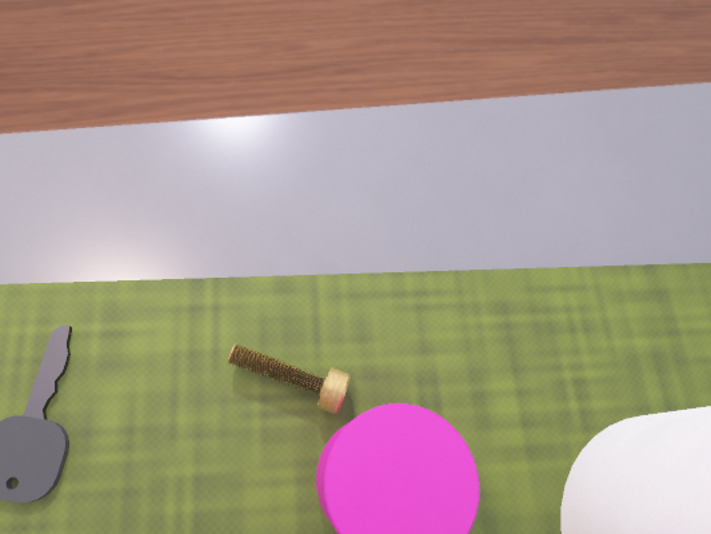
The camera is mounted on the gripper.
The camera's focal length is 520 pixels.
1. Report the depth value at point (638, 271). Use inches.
roughly 9.0 inches
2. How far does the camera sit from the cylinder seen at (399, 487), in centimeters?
roughly 14.2 centimeters
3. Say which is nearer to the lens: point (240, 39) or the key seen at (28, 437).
the key seen at (28, 437)
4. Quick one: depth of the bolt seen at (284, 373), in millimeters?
roughly 183 millimeters
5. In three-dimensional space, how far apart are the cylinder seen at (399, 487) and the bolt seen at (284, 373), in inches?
roughly 2.4 inches
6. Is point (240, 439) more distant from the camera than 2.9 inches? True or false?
true
